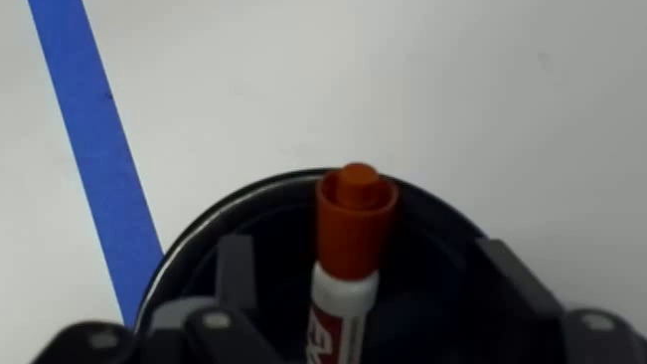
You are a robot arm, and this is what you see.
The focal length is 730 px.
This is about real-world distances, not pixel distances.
I want to know how far the spot at pixel (197, 52) is from the spot at pixel (520, 269).
189 millimetres
I need to know if the spot at pixel (525, 304) is closer than 310 millimetres to the camera.
Yes
Find the distance between the spot at pixel (197, 52) and the camera.
302 millimetres
Give the depth of the spot at pixel (46, 239) relative to the camera.
291 millimetres
Please compare the spot at pixel (573, 44) and the spot at pixel (326, 225) and say which is nearer to the camera.
The spot at pixel (326, 225)
farther from camera: the spot at pixel (284, 128) or the spot at pixel (520, 269)?
The spot at pixel (284, 128)
